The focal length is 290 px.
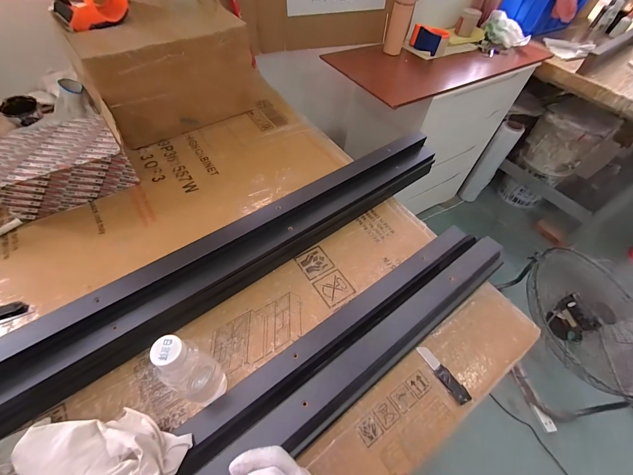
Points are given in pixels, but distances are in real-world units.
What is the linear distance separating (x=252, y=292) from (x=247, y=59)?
624mm

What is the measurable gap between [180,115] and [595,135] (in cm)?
169.4

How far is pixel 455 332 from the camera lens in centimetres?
52.1

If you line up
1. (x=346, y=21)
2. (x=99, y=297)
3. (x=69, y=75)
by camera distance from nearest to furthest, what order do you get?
(x=99, y=297), (x=69, y=75), (x=346, y=21)

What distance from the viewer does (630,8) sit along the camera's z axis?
1.405 meters

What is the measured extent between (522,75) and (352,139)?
70.3 centimetres

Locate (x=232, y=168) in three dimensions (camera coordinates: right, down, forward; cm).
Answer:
(-21.1, -17.3, 73.2)

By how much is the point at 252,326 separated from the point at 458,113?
3.788 feet

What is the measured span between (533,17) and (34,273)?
1980 mm

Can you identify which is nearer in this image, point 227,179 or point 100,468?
point 100,468

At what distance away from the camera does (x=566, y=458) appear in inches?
41.37

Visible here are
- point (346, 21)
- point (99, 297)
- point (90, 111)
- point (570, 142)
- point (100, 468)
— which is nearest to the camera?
point (100, 468)

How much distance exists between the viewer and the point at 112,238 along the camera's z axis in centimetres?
58.7

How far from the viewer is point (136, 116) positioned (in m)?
0.681

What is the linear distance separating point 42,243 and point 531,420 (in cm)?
158.4

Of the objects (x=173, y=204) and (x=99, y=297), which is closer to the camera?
(x=99, y=297)

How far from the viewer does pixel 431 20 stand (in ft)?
4.192

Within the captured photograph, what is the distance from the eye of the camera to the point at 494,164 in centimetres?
157.1

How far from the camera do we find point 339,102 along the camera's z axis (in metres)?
1.267

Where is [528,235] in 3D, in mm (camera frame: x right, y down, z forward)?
(1226, -9, 1694)

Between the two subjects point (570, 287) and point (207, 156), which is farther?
point (570, 287)

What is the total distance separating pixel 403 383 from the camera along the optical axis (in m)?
0.468

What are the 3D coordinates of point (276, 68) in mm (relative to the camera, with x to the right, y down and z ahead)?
(-150, -629, 1090)
